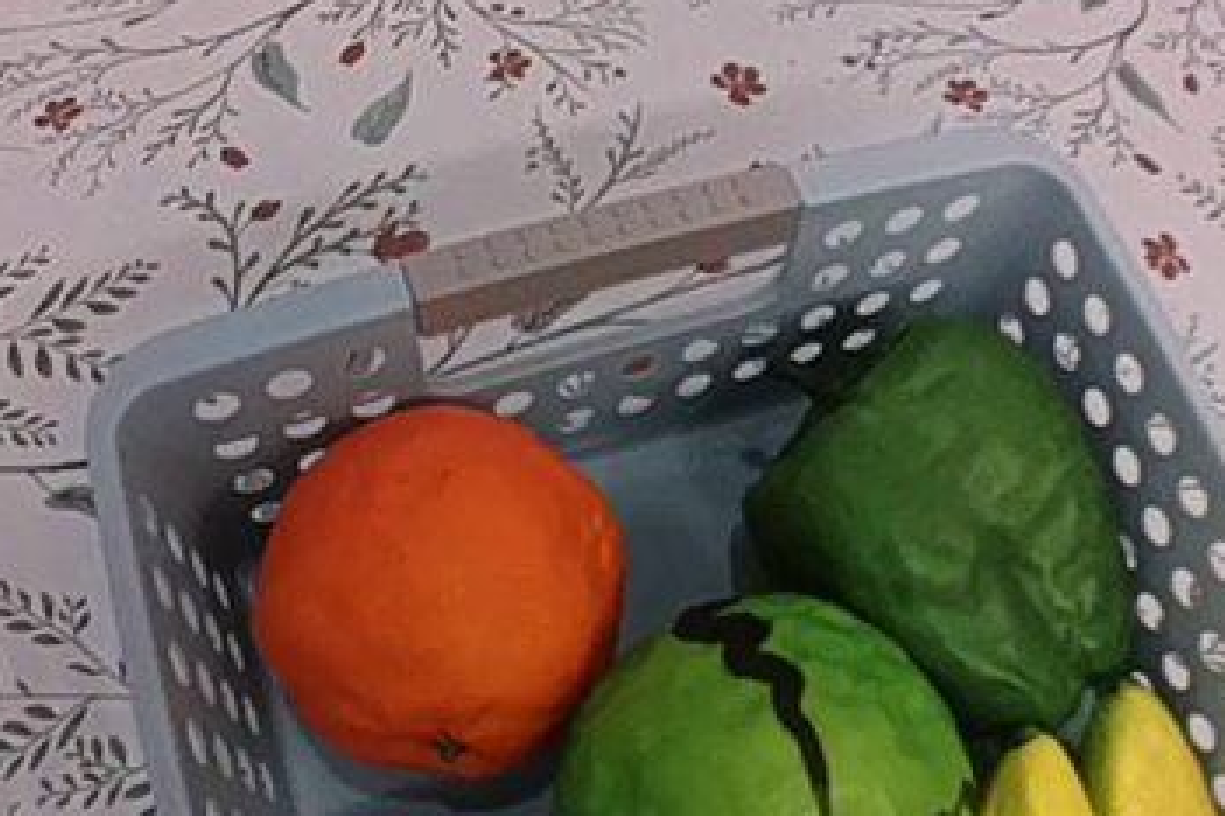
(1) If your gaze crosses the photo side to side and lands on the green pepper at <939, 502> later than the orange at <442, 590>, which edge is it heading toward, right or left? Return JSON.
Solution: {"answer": "right"}
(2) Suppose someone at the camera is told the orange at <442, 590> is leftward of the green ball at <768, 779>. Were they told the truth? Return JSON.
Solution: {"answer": "yes"}
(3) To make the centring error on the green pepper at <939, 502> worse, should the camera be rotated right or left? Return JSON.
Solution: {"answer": "left"}
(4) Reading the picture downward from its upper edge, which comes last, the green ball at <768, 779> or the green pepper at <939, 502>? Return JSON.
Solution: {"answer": "the green ball"}
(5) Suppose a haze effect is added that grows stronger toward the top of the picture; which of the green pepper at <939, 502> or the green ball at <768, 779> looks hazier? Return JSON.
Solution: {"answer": "the green pepper"}
